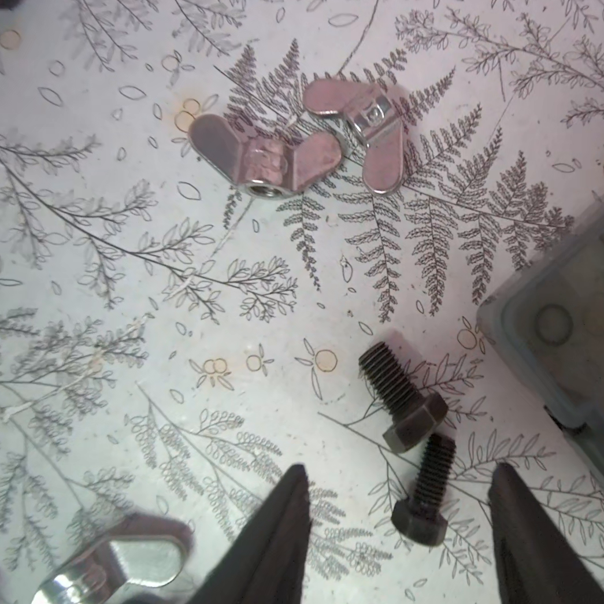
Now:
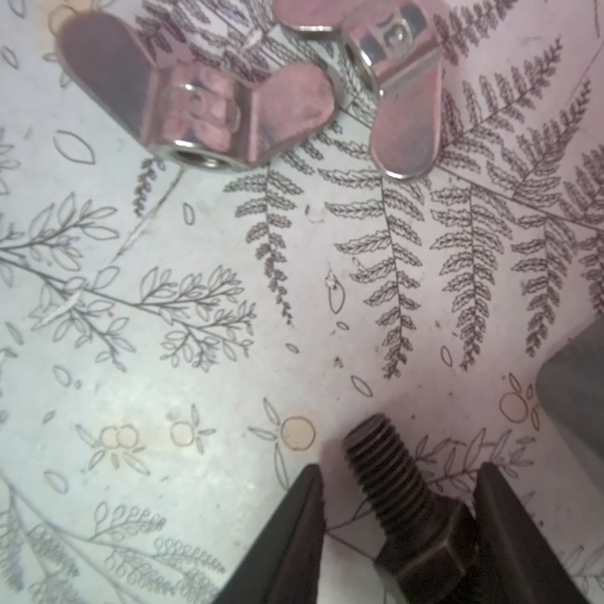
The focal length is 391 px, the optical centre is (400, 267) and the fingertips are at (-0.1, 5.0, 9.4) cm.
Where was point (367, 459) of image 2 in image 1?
[372, 365]
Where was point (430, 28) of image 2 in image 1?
[396, 106]
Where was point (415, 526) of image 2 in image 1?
[406, 402]
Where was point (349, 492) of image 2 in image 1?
[360, 399]
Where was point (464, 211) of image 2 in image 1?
[426, 214]
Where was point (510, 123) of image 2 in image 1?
[451, 158]
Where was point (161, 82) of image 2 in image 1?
[244, 149]
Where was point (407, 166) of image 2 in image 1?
[385, 186]
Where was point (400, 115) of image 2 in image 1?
[379, 157]
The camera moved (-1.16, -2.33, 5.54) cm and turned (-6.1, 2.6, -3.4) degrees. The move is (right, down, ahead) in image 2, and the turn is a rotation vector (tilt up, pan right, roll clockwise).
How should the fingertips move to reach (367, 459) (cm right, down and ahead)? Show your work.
Same point in image 1: (372, 365)
Lens distortion: small
Corrected for the turn = (372, 365) rotated by (6.1, -2.6, 3.4) degrees = (350, 320)
Disparity in y = 320 − 459 = -139 px
Pixels from centre = 320 − 267 = 53 px
Depth = (focal length × move down − pixels from centre × move ahead) / disparity = (391 × (-2.33) − 53 × 5.54) / (-139) = (-911.03 − 293.62) / (-139) = -1204.65 / (-139) = 8.7 cm
Right of the camera ≈ -0.7 cm
Down from the camera ≈ 4.0 cm
From the fingertips = (right, down, depth) − fingertips = (-0.7, 4.0, 8.7) − (-0.1, 5.0, 9.4) = (-0.6, -1.0, -0.7) cm
Would closing now pinch that exact spot? maybe
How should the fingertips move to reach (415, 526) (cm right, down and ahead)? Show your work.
Same point in image 1: (406, 402)
Lens distortion: small
Corrected for the turn = (406, 402) rotated by (6.1, -2.6, 3.4) degrees = (382, 357)
Disparity in y = 357 − 526 = -169 px
Pixels from centre = 357 − 267 = 90 px
Depth = (focal length × move down − pixels from centre × move ahead) / disparity = (391 × (-2.33) − 90 × 5.54) / (-169) = (-911.03 − 498.6) / (-169) = -1409.63 / (-169) = 8.3 cm
Right of the camera ≈ 0.3 cm
Down from the camera ≈ 5.2 cm
From the fingertips = (right, down, depth) − fingertips = (0.3, 5.2, 8.3) − (-0.1, 5.0, 9.4) = (0.4, 0.2, -1.1) cm
Would closing now pinch that exact spot? yes
